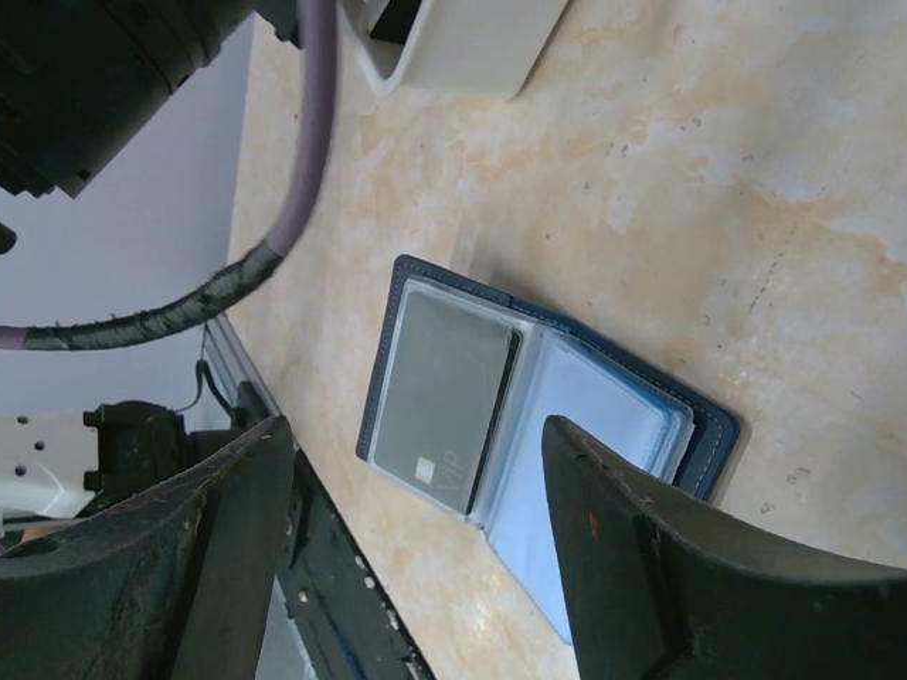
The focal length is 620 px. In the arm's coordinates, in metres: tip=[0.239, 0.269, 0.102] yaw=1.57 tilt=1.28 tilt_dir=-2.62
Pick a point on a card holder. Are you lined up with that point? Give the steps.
Card holder: pixel (671, 411)
Going straight down, the gripper lands at: (636, 426)
Error right in the picture ≈ 0.013 m
Error up in the picture ≈ 0.004 m
Picture right, in the arm's axes = (cos(yaw), sin(yaw)) = (cos(1.57), sin(1.57)) = (0.001, 1.000)
Picture up, in the arm's axes = (-sin(yaw), cos(yaw)) = (-1.000, 0.001)
Move = error right × picture right + error up × picture up = 0.013 × (0.001, 1.000) + 0.004 × (-1.000, 0.001) = (-0.004, 0.013) m
Target = tip + move = (0.239, 0.269) + (-0.004, 0.013) = (0.235, 0.282) m
Distance to move = √((-0.004)² + 0.013²) = 0.014 m
Lined up (within 0.02 m)? 0.014 < 0.02, so yes
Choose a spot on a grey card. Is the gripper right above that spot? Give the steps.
Grey card: pixel (442, 398)
Going straight down, the gripper lands at: (636, 426)
Error right in the picture ≈ -0.089 m
Error up in the picture ≈ 0.010 m
Picture right, in the arm's axes = (cos(yaw), sin(yaw)) = (cos(1.57), sin(1.57)) = (0.001, 1.000)
Picture up, in the arm's axes = (-sin(yaw), cos(yaw)) = (-1.000, 0.001)
Move = error right × picture right + error up × picture up = -0.089 × (0.001, 1.000) + 0.010 × (-1.000, 0.001) = (-0.010, -0.089) m
Target = tip + move = (0.239, 0.269) + (-0.010, -0.089) = (0.229, 0.180) m
Distance to move = √((-0.010)² + (-0.089)²) = 0.090 m
Lined up (within 0.02 m)? 0.090 ≥ 0.02, so no
